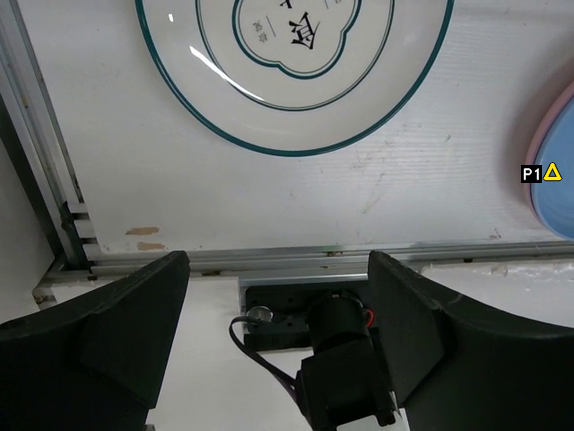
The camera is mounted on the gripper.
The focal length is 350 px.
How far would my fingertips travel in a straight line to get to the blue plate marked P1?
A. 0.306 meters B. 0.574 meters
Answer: A. 0.306 meters
